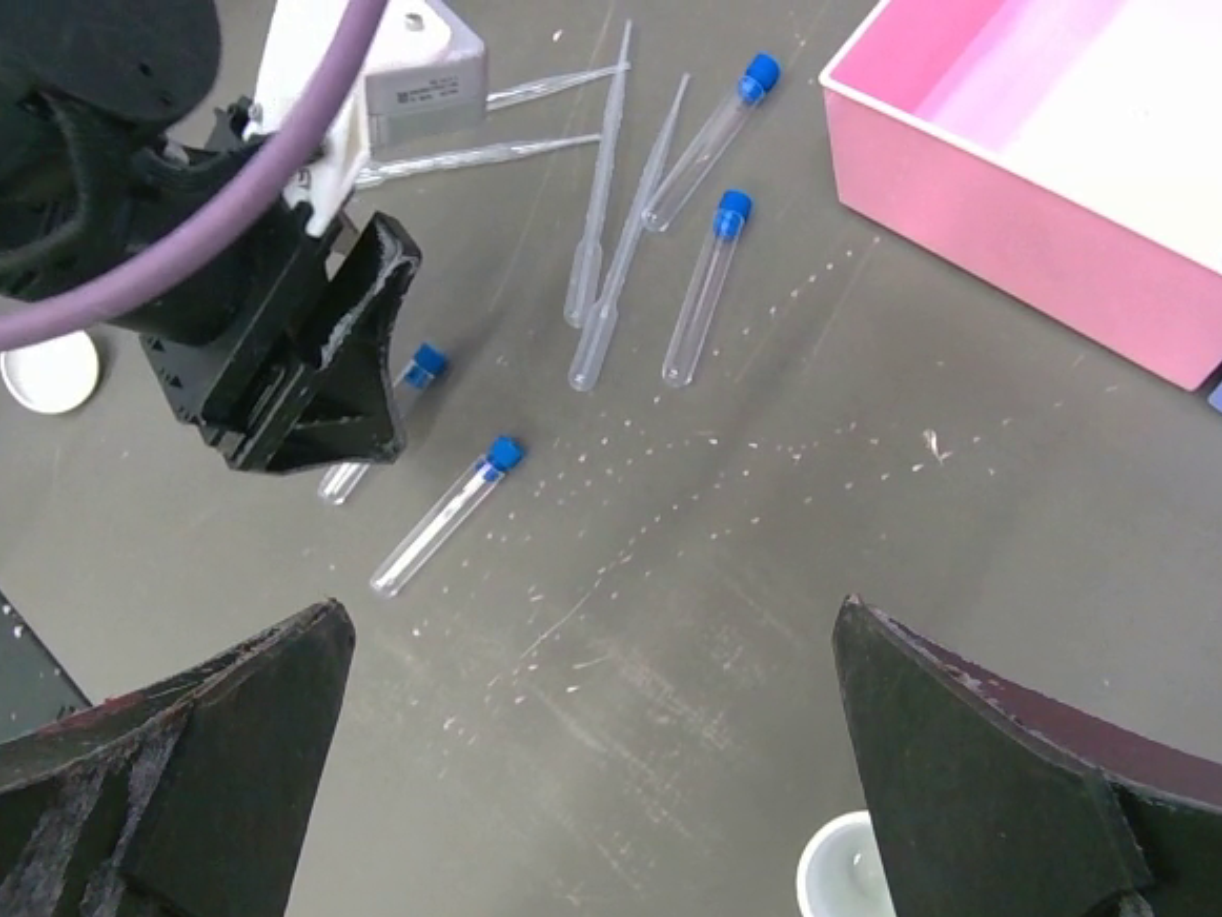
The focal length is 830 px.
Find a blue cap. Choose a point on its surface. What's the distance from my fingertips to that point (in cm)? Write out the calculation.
Where the fingertips would meet: at (591, 623), depth ≈ 14.9 cm
Blue cap: at (760, 78), depth ≈ 34.8 cm
Forward = object depth - fingertip depth = 34.8 - 14.9 = 19.9 cm
Right of the fingertips ≈ 6.7 cm
Down from the fingertips ≈ -20.4 cm
Distance = √(forward² + right² + down²) = √(19.9² + 6.7² + (-20.4)²) = 29.3 cm
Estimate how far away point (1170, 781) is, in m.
0.073
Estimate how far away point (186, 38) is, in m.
0.168
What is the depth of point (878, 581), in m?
0.295
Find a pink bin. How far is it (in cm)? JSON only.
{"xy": [1082, 152], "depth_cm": 30.3}
